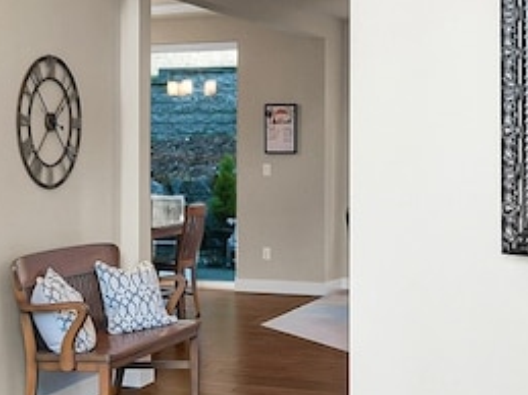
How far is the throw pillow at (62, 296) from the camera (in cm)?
519.1
